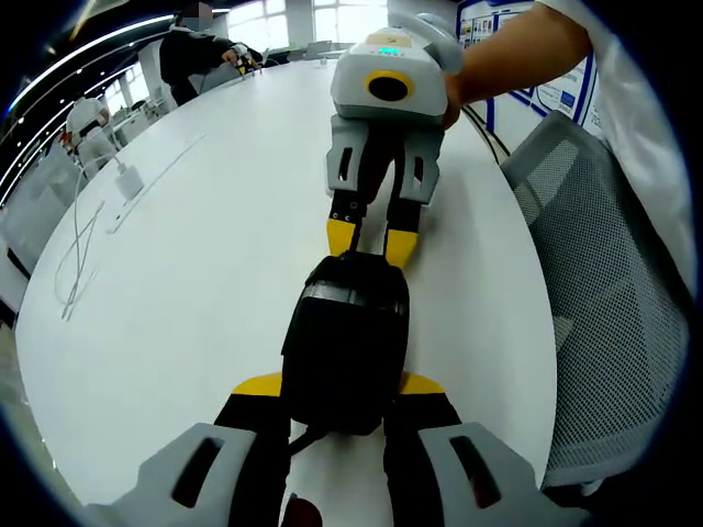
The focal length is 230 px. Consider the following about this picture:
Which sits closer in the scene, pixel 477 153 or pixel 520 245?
pixel 520 245

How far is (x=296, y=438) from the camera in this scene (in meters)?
0.116

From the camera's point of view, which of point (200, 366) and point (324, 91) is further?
point (324, 91)

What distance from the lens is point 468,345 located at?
5.92 inches

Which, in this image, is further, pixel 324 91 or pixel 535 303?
pixel 324 91

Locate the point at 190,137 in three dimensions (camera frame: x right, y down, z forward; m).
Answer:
(-0.364, -0.304, 0.394)

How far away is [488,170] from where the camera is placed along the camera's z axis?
0.933 ft

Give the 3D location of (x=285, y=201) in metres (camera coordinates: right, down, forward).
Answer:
(-0.065, -0.071, 0.239)

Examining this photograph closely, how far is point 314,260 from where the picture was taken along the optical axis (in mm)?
197

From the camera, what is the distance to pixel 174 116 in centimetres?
58.9

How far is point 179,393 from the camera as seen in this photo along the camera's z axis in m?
0.126

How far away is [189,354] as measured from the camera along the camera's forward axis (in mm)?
145

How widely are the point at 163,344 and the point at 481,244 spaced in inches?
12.31

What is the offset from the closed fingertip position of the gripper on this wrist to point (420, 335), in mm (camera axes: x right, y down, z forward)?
(50, -9, 41)

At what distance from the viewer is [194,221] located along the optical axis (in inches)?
8.97

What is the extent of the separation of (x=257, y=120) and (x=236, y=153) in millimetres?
156

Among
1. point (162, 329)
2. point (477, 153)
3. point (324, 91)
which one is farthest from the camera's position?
point (324, 91)

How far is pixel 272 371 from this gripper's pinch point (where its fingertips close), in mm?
62

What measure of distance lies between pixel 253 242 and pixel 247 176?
0.123 metres

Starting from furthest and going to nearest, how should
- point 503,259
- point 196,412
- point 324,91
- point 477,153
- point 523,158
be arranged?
point 324,91 → point 477,153 → point 523,158 → point 503,259 → point 196,412

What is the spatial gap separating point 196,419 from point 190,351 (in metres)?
0.056

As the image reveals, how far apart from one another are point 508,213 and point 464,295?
0.150 meters

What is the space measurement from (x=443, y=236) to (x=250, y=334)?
19.0 centimetres

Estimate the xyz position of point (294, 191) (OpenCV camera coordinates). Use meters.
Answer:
(-0.057, -0.085, 0.248)

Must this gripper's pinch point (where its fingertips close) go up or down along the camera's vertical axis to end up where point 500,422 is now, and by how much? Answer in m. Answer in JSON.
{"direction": "down", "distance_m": 0.055}

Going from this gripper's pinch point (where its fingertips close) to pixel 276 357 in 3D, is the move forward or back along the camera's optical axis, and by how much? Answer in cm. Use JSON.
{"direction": "forward", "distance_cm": 3.5}

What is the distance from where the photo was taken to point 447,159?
0.293 meters
